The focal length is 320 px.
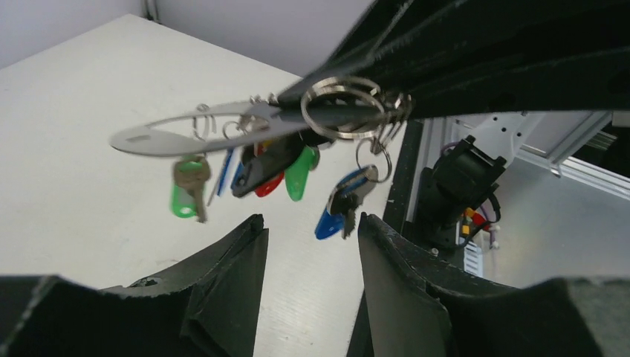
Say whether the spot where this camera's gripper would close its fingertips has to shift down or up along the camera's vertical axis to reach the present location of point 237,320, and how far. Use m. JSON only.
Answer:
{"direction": "down", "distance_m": 0.022}

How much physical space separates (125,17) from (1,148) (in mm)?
418

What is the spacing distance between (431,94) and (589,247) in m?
0.629

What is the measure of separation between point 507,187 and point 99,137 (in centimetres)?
70.6

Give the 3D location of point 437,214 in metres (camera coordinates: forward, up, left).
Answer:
(0.498, -0.051, -0.183)

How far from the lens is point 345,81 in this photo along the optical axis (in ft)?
0.381

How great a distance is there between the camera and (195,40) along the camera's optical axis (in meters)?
0.712

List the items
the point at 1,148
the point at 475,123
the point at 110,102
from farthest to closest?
the point at 475,123
the point at 110,102
the point at 1,148

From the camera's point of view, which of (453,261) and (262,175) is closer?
(262,175)

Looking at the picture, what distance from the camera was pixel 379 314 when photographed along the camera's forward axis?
0.345ft

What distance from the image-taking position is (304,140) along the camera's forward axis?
132 millimetres

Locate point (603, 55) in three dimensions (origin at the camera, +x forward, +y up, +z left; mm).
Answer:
(98, 39, -87)

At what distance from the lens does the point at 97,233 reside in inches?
15.37

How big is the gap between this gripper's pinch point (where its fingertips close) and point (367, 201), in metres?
0.376

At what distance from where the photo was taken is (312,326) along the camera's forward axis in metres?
0.375

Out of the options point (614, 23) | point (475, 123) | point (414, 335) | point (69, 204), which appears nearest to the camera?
point (414, 335)

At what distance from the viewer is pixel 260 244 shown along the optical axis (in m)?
0.129

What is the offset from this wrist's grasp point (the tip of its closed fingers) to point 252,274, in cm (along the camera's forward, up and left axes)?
(-3.3, -1.5, 2.2)

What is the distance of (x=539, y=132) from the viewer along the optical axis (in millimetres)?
663

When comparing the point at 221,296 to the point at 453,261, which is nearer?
the point at 221,296

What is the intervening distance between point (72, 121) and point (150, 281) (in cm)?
55.6

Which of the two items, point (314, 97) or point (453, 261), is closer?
point (314, 97)

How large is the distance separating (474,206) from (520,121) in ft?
0.435

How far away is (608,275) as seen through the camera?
52.0cm

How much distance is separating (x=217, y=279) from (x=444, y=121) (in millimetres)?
715

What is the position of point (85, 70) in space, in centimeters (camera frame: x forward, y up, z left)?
(57.3, 20.0, 42.1)

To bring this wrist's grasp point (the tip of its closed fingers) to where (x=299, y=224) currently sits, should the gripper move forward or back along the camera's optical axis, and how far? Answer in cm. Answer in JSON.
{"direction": "forward", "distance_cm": 31.3}
